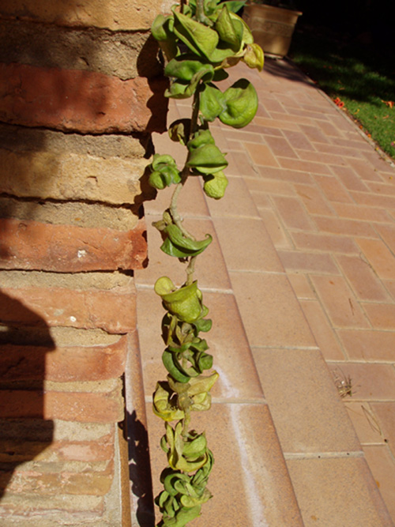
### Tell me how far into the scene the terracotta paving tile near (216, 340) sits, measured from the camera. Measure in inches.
50.3

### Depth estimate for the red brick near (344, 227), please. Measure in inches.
84.7

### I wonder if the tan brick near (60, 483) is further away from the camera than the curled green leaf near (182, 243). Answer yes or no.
yes

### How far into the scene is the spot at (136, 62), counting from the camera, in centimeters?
78.2

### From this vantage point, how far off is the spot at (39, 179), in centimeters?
84.0

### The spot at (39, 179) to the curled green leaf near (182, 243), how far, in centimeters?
21.0

